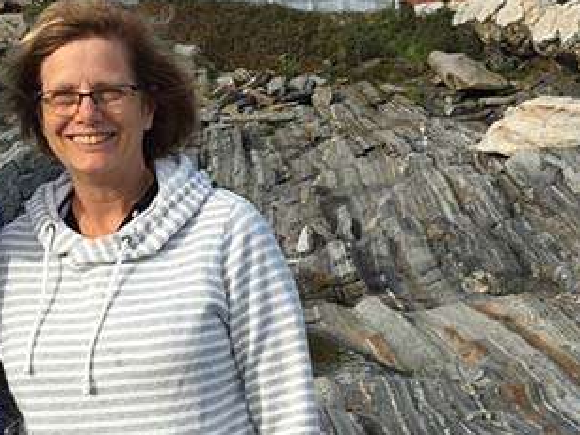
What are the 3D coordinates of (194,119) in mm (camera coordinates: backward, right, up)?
(-3489, -319, 329)

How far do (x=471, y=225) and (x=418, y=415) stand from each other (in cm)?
922

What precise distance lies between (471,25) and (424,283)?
2099 cm

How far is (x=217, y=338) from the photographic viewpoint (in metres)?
2.94

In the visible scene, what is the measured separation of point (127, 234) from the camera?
3033mm

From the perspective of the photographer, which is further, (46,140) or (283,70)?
(283,70)

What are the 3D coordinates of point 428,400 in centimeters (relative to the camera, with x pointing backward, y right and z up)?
(-934, 118, -159)

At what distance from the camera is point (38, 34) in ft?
10.5

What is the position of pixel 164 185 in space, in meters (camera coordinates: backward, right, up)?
(-3.14, -0.38, 0.10)

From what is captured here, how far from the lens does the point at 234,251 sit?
9.77 feet

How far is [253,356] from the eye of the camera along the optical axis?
2.99m

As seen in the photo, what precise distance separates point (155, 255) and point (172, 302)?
0.54 ft

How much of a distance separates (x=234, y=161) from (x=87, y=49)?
19.4m

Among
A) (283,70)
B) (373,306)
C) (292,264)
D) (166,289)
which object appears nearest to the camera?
(166,289)

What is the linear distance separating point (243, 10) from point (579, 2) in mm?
11779

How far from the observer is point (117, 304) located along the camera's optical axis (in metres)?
2.97

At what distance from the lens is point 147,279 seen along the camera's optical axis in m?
2.98

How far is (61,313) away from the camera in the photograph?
3012mm

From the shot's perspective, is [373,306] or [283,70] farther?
[283,70]

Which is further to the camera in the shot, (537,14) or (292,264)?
(537,14)

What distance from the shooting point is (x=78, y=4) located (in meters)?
3.21

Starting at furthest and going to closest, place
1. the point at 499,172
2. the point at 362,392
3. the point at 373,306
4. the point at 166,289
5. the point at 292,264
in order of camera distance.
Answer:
the point at 499,172 > the point at 292,264 > the point at 373,306 > the point at 362,392 > the point at 166,289

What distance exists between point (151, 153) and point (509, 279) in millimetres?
13351
